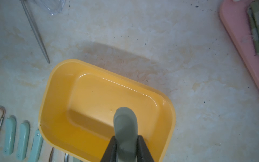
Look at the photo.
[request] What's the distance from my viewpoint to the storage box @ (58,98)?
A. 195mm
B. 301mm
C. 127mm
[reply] A
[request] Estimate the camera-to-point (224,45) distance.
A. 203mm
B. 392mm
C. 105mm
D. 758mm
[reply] A
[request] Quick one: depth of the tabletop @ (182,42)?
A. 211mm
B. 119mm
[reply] A
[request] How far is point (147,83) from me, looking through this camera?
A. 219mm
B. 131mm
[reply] A
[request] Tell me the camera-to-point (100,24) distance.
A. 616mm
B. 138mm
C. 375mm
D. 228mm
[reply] D
